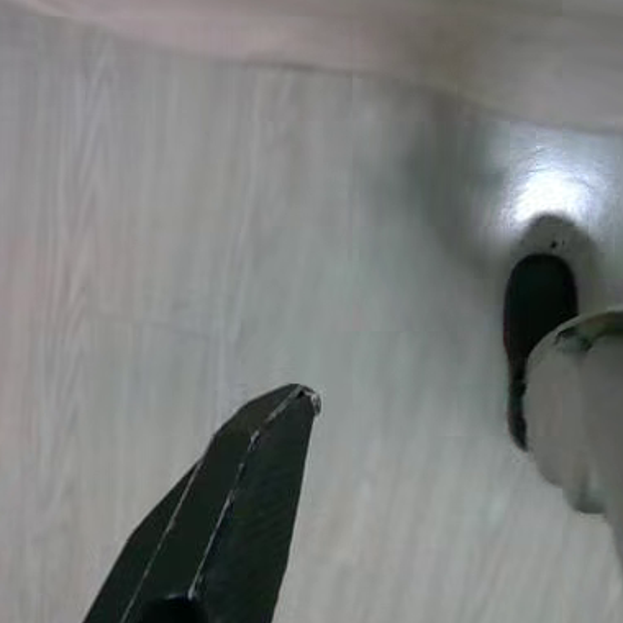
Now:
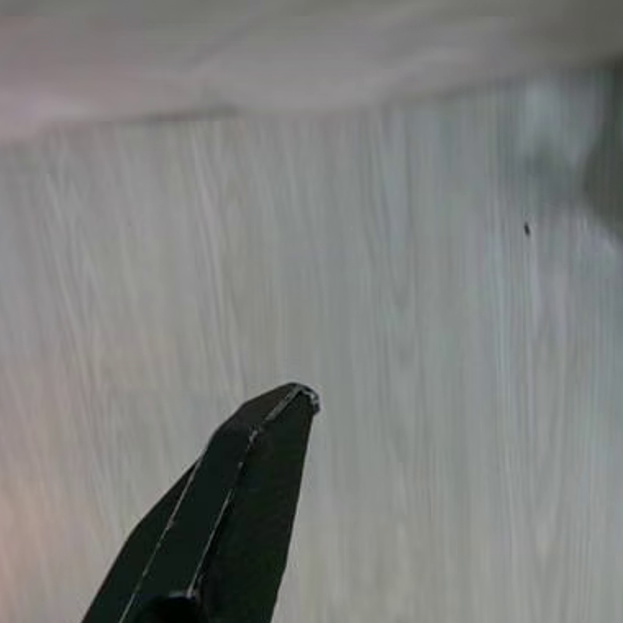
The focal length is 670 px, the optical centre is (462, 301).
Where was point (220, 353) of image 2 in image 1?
[225, 292]
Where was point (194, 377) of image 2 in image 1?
[186, 312]
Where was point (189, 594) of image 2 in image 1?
on the gripper
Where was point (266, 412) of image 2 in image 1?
on the gripper
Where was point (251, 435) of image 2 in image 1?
on the gripper
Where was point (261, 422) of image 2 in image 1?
on the gripper
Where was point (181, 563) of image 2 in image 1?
on the gripper
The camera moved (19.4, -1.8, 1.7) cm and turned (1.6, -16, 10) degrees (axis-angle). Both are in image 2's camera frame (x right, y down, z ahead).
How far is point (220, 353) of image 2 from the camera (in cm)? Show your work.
Same point in image 1: (225, 292)
Lens distortion: small
With the camera's turn undone = (225, 292) rotated by (-1.6, 16, -10) degrees = (424, 334)
Parallax in x = 424 - 220 = 204 px
Pixels from centre = 424 - 462 = -38 px
Depth = (focal length × move right - pixels from centre × move ahead) / parallax = (670 × 19.4 - (-38) × 1.7) / 204 = (12998 - (-64.6)) / 204 = 13062.6 / 204 = 64.0 cm
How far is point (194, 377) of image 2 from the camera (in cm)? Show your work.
Same point in image 1: (186, 312)
Lens distortion: small
With the camera's turn undone = (186, 312) rotated by (-1.6, 16, -10) degrees = (393, 358)
Parallax in x = 393 - 194 = 199 px
Pixels from centre = 393 - 462 = -69 px
Depth = (focal length × move right - pixels from centre × move ahead) / parallax = (670 × 19.4 - (-69) × 1.7) / 199 = (12998 - (-117.3)) / 199 = 13115.3 / 199 = 65.9 cm
